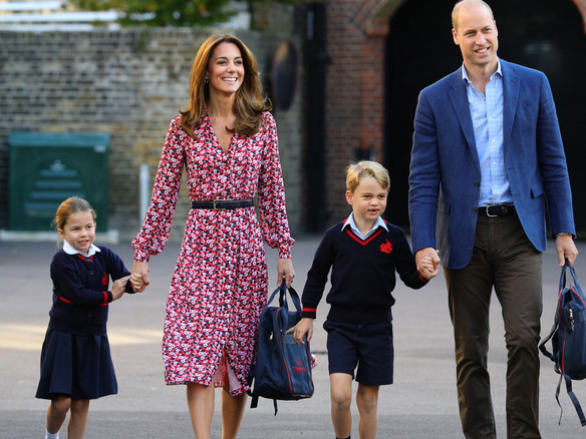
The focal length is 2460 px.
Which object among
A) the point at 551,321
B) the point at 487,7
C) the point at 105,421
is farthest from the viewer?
the point at 551,321

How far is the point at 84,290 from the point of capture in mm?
10813

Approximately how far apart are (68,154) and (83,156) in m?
0.21

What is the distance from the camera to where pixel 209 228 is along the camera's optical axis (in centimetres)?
1069

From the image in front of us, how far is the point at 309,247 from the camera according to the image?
3312 cm

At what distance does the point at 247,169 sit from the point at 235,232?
301 mm

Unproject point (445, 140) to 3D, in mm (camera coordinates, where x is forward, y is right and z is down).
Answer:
(10596, 654, -339)

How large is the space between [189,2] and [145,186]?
3271 millimetres

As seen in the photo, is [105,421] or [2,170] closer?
[105,421]

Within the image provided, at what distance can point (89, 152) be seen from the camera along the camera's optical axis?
33526mm

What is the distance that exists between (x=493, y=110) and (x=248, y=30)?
961 inches

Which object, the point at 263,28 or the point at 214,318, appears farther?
the point at 263,28

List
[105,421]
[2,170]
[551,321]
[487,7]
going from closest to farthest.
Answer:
[487,7] < [105,421] < [551,321] < [2,170]

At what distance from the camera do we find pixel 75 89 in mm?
34278

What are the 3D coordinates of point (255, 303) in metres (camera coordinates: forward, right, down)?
(10.85, -0.17, 0.37)

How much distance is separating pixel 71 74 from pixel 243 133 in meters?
23.6

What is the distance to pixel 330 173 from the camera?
38.3 meters

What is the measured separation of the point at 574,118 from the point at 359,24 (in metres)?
3.57

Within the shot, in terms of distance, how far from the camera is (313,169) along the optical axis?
38092 millimetres

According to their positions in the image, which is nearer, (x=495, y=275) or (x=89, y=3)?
(x=495, y=275)

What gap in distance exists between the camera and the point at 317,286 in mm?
10742

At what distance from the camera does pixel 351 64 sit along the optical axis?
3765 centimetres

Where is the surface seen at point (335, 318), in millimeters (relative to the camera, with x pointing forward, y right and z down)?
(10710, 185, 430)
